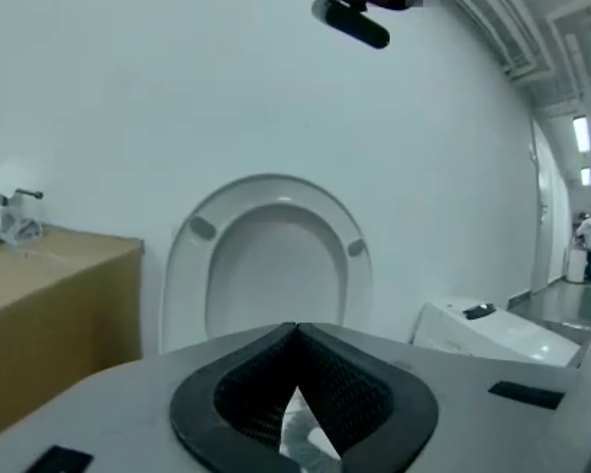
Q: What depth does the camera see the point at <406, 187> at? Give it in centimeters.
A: 71.3 centimetres.
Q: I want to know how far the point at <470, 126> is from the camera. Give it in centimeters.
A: 86.2 centimetres.
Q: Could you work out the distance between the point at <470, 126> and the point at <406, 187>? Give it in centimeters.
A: 64.1 centimetres.
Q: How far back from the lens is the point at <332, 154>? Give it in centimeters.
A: 60.6 centimetres.
